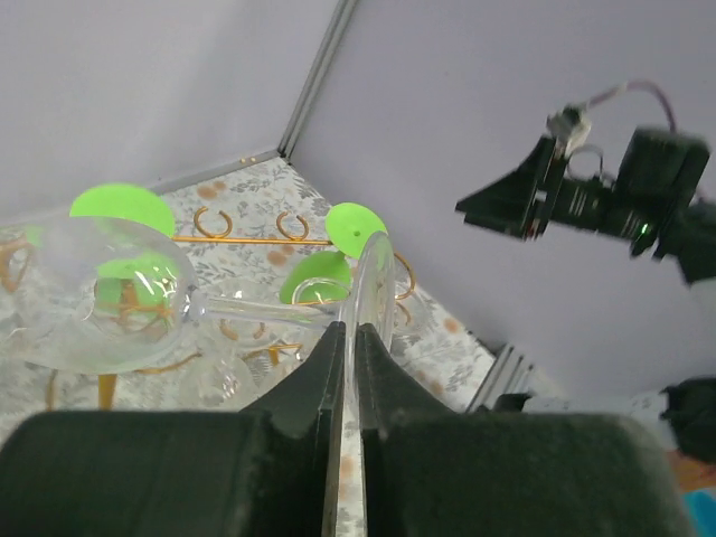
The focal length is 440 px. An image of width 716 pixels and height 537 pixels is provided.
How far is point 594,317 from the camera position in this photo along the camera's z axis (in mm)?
887

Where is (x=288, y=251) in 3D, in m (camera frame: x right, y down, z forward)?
(-0.149, -0.047, 0.893)

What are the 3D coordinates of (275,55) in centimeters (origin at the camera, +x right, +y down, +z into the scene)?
(-16.7, -42.9, 84.7)

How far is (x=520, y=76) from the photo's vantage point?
772 millimetres

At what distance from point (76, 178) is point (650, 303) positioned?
103.6 centimetres

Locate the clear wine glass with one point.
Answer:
[102, 295]

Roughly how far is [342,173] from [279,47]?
331mm

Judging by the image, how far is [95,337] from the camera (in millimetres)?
160

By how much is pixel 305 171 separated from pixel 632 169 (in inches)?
32.99

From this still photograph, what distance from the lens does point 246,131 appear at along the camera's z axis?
3.150 feet

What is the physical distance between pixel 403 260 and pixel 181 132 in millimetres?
554

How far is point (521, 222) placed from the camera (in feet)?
1.575

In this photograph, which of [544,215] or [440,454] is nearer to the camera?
[440,454]

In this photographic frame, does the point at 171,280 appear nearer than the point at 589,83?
Yes

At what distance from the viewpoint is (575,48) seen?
0.709 meters

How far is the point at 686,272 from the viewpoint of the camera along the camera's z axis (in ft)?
1.486

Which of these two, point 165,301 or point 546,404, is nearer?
point 165,301

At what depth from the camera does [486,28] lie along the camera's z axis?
77.0cm
